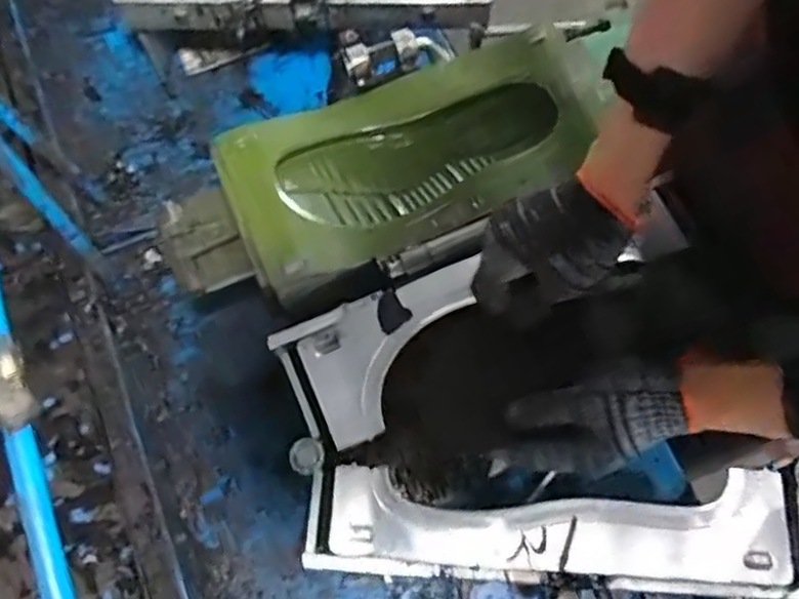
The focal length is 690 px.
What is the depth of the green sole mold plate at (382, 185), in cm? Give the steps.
Edge pixels: (238, 229), (594, 90)
Real size ≈ 36.1 cm
Size in pixels = sqrt((594 - 238)^2 + (229 - 90)^2) = 382 px
Distance = focal length * real size / size in pixels = 690 * 36.1 / 382 = 65.2 cm
